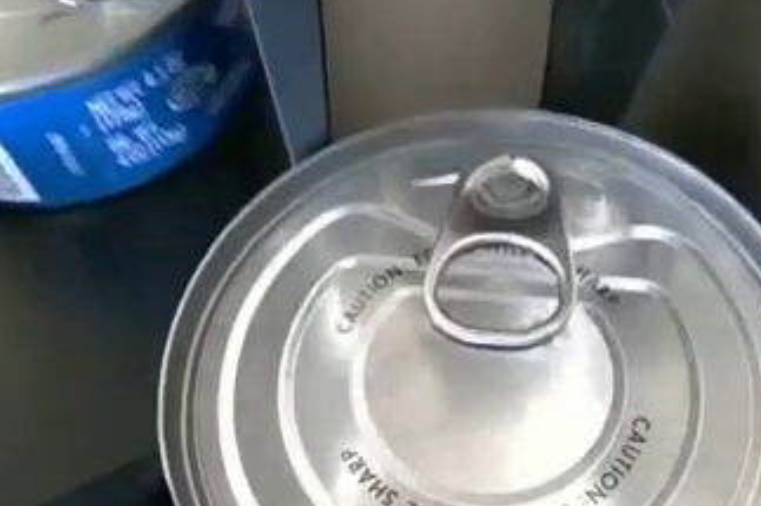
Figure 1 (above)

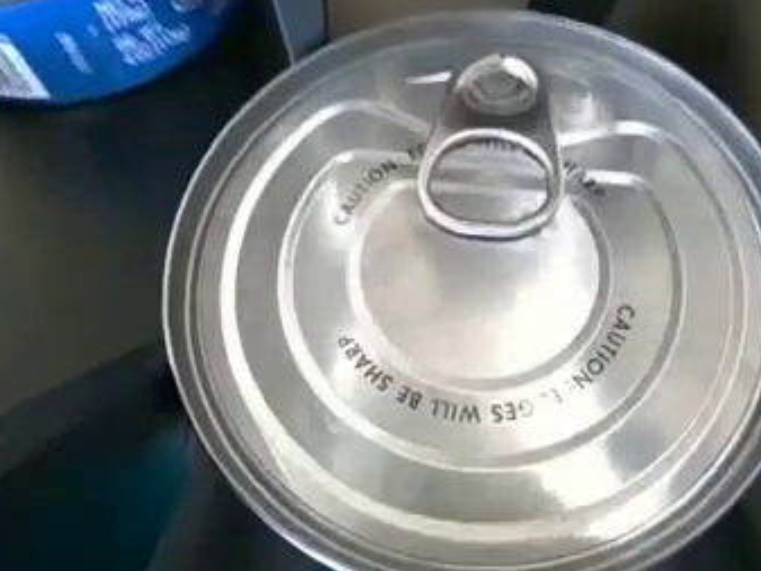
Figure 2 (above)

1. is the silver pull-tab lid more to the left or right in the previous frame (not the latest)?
right
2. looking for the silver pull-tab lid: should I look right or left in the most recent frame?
right
